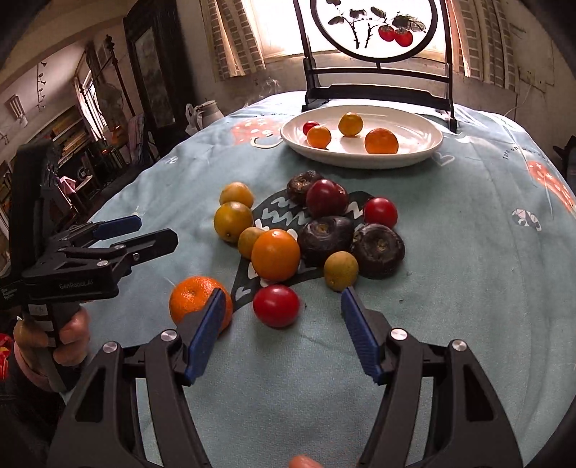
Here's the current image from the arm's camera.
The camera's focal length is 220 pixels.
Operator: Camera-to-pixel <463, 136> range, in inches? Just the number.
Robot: 11.5
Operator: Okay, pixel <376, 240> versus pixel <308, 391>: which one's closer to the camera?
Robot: pixel <308, 391>
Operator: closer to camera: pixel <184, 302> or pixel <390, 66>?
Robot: pixel <184, 302>
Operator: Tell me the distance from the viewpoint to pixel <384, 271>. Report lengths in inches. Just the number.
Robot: 5.8
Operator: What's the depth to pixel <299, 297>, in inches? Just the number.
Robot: 6.2
